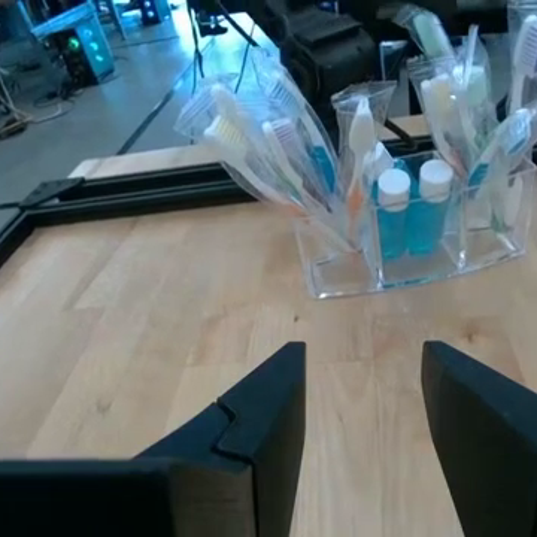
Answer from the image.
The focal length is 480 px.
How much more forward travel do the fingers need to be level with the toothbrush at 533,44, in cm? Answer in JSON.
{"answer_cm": 19.8}
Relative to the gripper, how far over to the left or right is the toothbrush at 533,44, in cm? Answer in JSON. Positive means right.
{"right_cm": 10.9}
